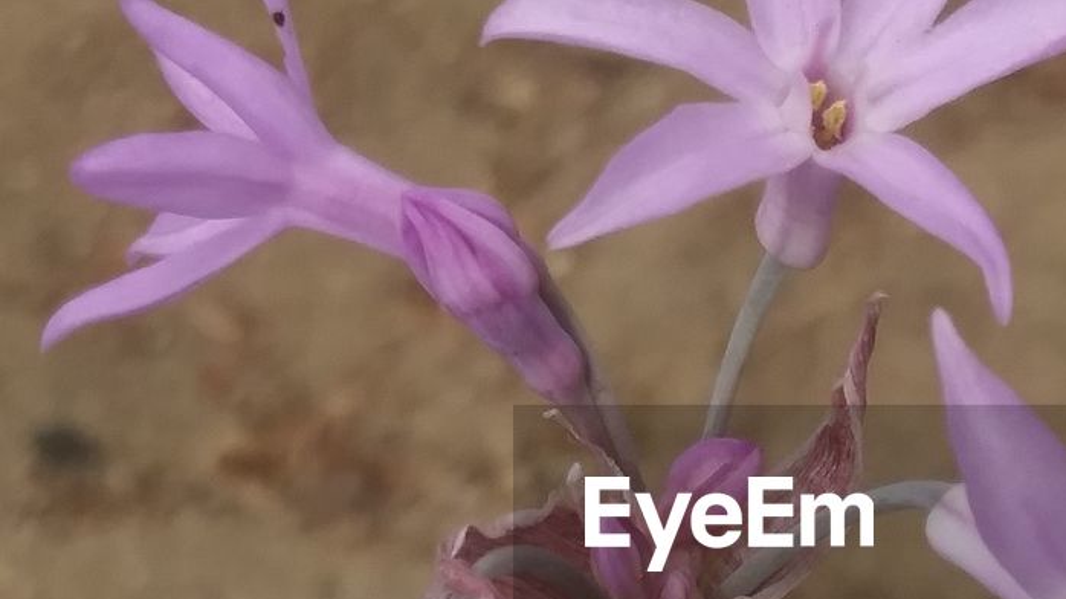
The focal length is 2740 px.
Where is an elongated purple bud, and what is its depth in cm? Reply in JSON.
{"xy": [491, 289], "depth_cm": 13.1}
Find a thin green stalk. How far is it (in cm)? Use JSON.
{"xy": [741, 343], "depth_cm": 14.2}
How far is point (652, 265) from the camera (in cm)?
29.7
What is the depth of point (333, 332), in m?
0.292
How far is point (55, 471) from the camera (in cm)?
28.2
